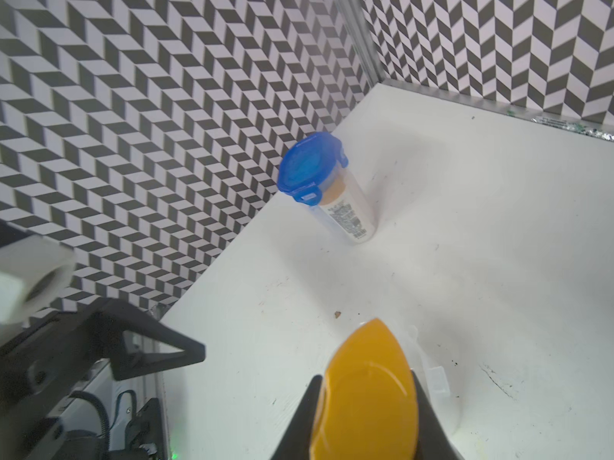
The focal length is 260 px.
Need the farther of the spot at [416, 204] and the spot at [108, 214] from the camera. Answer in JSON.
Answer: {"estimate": "spot at [108, 214]"}
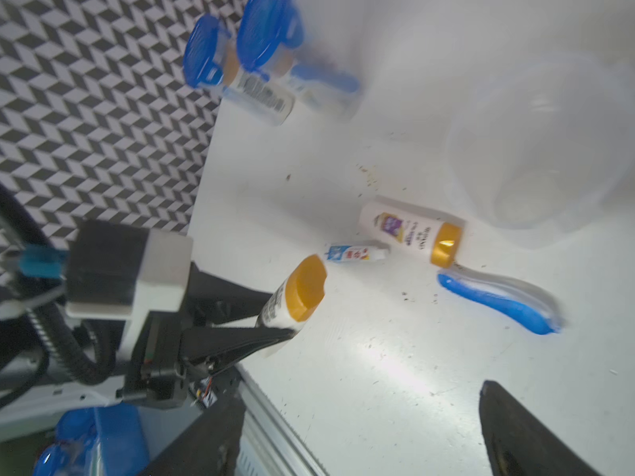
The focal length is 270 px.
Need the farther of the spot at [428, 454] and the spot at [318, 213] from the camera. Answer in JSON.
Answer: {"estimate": "spot at [318, 213]"}
